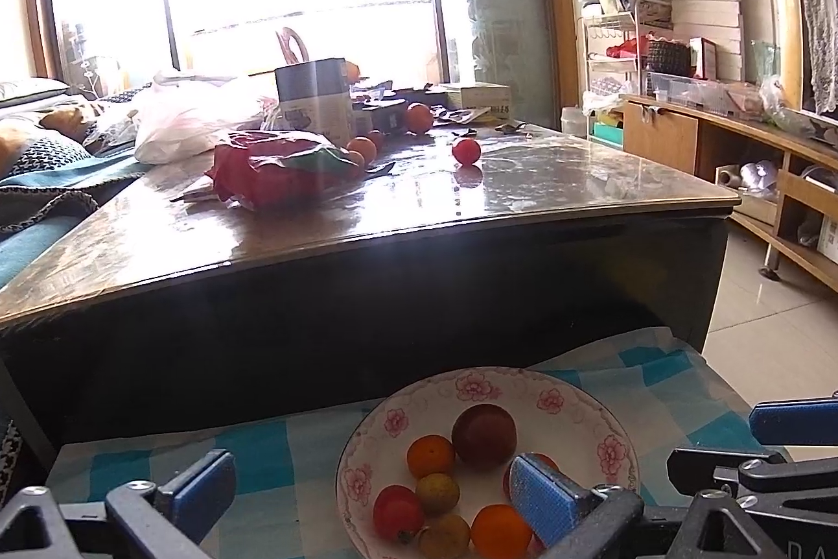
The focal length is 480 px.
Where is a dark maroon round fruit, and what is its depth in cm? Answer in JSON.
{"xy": [484, 438], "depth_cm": 28.4}
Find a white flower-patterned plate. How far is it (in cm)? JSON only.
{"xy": [560, 421], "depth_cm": 30.8}
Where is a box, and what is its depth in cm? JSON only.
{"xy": [473, 96], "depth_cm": 72.4}
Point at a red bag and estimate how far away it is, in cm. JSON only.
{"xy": [261, 169], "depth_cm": 32.7}
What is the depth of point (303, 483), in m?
0.32
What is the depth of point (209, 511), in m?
0.12
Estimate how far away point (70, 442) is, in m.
0.35
